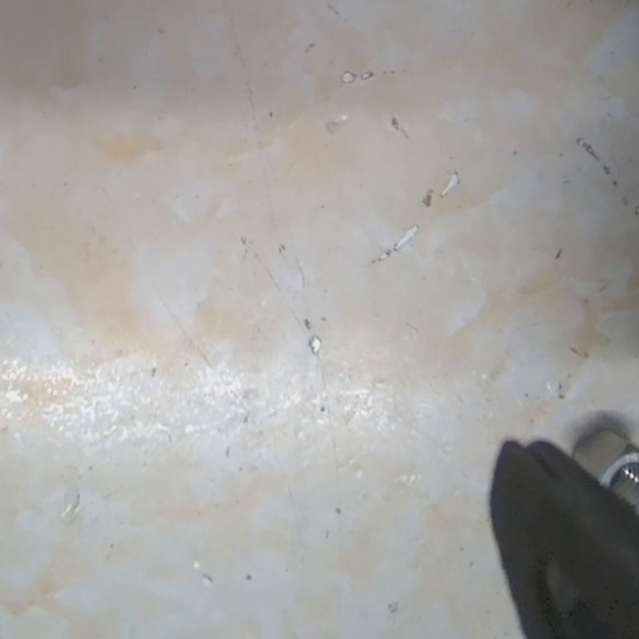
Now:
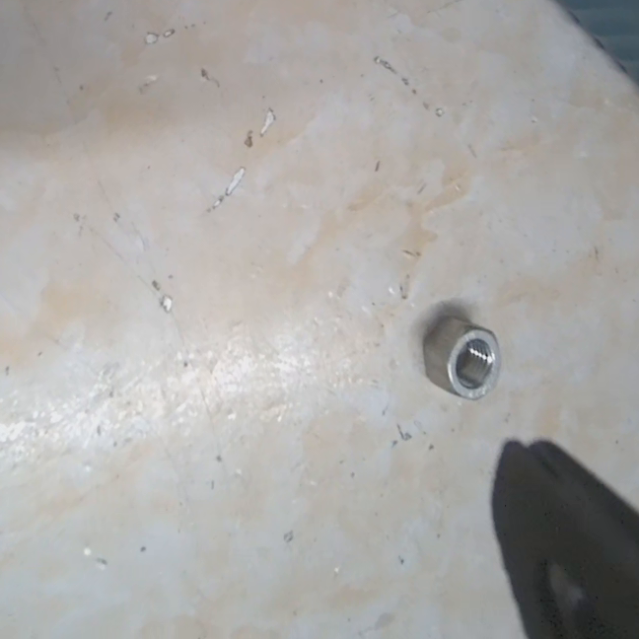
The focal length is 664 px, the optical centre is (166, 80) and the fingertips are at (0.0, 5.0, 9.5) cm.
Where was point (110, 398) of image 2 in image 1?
[244, 424]
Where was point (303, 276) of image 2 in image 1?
[457, 350]
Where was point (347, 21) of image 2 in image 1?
[555, 95]
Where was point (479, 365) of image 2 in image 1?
[634, 489]
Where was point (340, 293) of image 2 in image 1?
[493, 376]
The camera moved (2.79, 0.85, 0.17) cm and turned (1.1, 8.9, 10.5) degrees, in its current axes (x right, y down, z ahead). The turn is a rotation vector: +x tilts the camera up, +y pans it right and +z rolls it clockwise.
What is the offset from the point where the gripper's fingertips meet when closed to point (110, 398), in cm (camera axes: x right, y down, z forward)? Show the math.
Same point in image 1: (244, 424)
Lens distortion: small
With the camera's turn undone = (244, 424) rotated by (-1.1, -8.9, -10.5) degrees = (204, 425)
Parallax in x = 204 − 110 = 94 px
Pixels from centre = 204 − 166 = 38 px
Depth = (focal length × move right − pixels from centre × move ahead) / parallax = (664 × 2.79 − 38 × 0.17) / 94 = (1852.56 − 6.46) / 94 = 1846.1 / 94 = 19.6 cm
Right of the camera ≈ -1.7 cm
Down from the camera ≈ 8.8 cm
Offset = (right, down, depth) − fingertips = (-1.7, 8.8, 19.6) − (0.0, 5.0, 9.5) = (-1.7, 3.8, 10.1) cm
Would the fingertips close on that exact spot? no
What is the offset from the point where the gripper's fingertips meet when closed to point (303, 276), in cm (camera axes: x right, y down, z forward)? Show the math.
Same point in image 1: (457, 350)
Lens distortion: small
With the camera's turn undone = (457, 350) rotated by (-1.1, -8.9, -10.5) degrees = (385, 303)
Parallax in x = 385 − 303 = 82 px
Pixels from centre = 385 − 166 = 219 px
Depth = (focal length × move right − pixels from centre × move ahead) / parallax = (664 × 2.79 − 219 × 0.17) / 82 = (1852.56 − 37.23) / 82 = 1815.33 / 82 = 22.1 cm
Right of the camera ≈ 4.5 cm
Down from the camera ≈ 6.1 cm
Offset = (right, down, depth) − fingertips = (4.5, 6.1, 22.1) − (0.0, 5.0, 9.5) = (4.5, 1.1, 12.6) cm
Would the fingertips close on that exact spot? no
